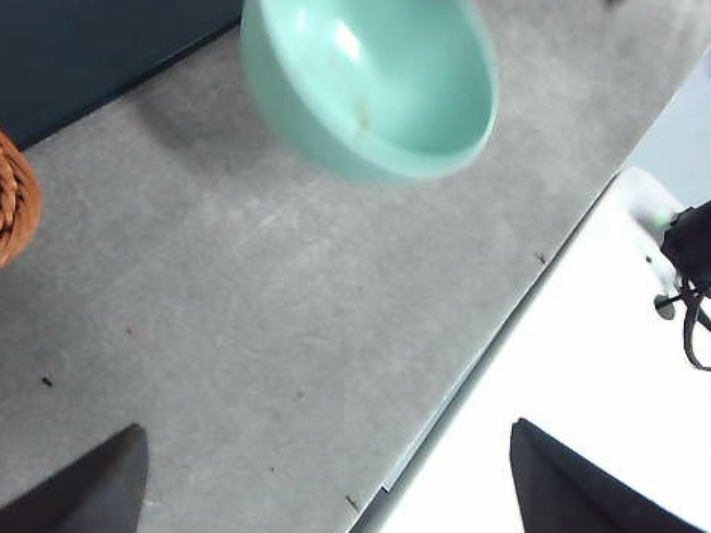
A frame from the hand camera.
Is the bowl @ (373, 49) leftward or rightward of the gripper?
Right, as far as I can tell.
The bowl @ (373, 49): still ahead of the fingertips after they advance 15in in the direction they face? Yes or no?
No
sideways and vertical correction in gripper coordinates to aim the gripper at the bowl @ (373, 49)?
It's 0.9in to the right and 2.2in up in the gripper's frame.
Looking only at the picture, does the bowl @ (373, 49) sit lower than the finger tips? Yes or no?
No.
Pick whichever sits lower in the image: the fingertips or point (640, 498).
In the image, point (640, 498) appears lower than the fingertips.
